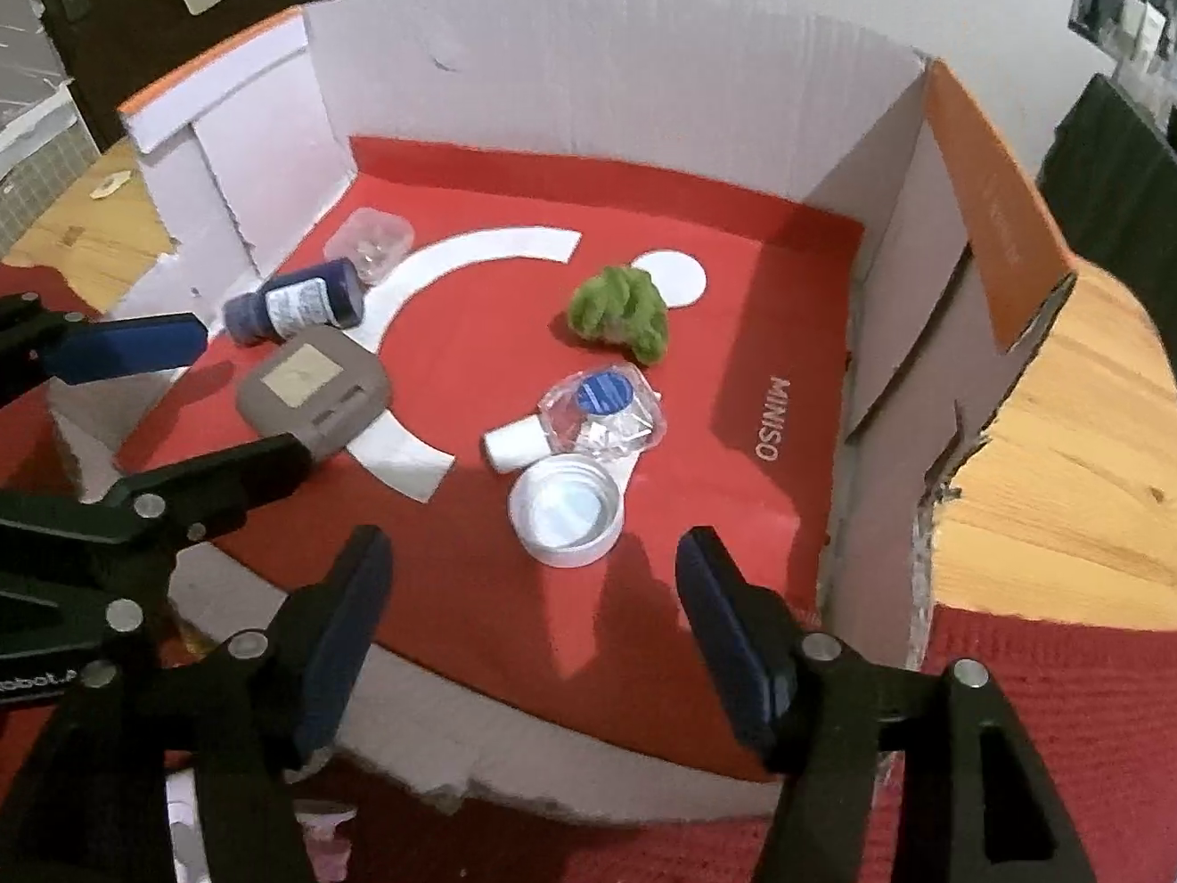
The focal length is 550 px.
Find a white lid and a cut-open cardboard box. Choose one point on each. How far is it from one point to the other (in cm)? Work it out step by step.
White lid: pixel (512, 447), depth: about 16.5 cm
Cut-open cardboard box: pixel (255, 142), depth: about 21.5 cm
Difference in the image plane: about 18.2 cm
Depth difference = 21.5 - 16.5 = 5.0 cm
Total distance = sqrt(difference in the image plane^2 + depth difference^2) = sqrt(18.2^2 + 5.0^2) = 18.9 cm
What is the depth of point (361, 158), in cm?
27.0
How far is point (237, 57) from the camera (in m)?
0.18
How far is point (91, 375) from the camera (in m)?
0.13
